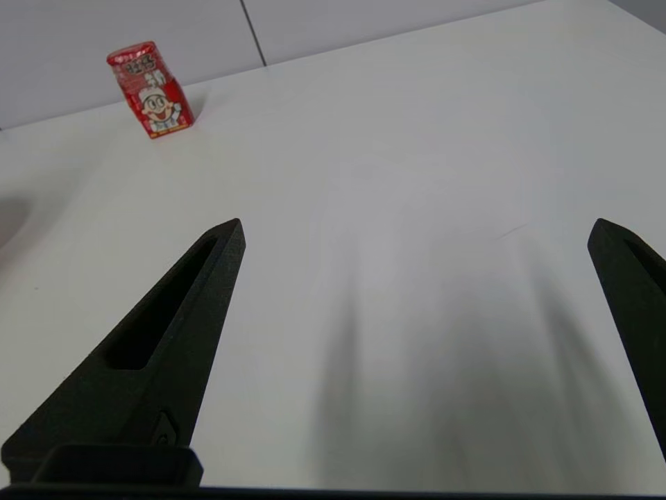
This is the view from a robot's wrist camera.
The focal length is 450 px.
<question>What's the depth of point (37, 37) in this frame?
1. 1585 millimeters
2. 572 millimeters
3. 952 millimeters</question>
<answer>2. 572 millimeters</answer>
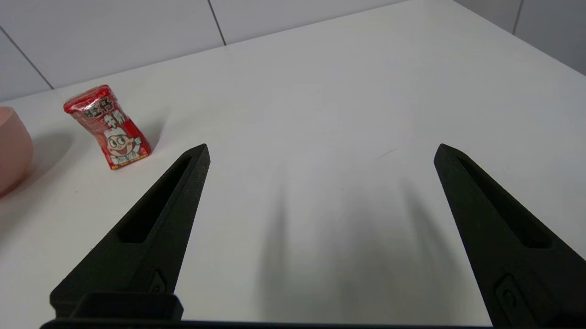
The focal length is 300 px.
<question>What's the depth of point (507, 70) in this frame?
1. 88 millimeters
2. 48 millimeters
3. 159 millimeters
4. 288 millimeters</question>
<answer>4. 288 millimeters</answer>
